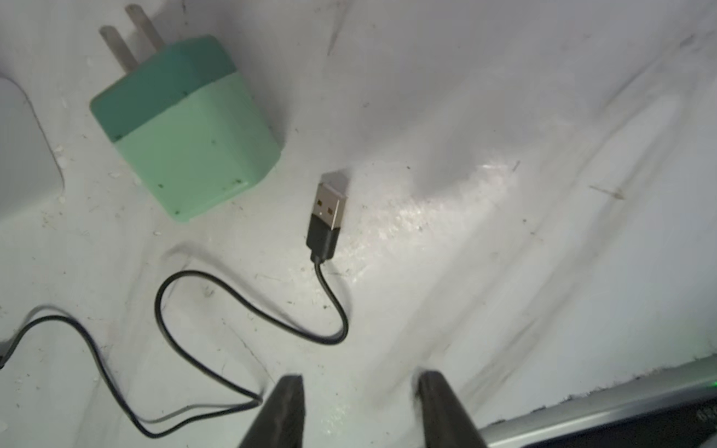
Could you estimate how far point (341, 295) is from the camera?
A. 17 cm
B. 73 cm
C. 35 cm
A
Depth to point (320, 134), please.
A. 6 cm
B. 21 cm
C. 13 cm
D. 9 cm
C
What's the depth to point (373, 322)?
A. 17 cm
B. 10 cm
A
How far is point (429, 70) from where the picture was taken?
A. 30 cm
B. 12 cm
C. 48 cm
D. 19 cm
B
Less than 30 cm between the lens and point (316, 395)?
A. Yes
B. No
A
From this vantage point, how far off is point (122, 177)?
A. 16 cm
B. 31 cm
A
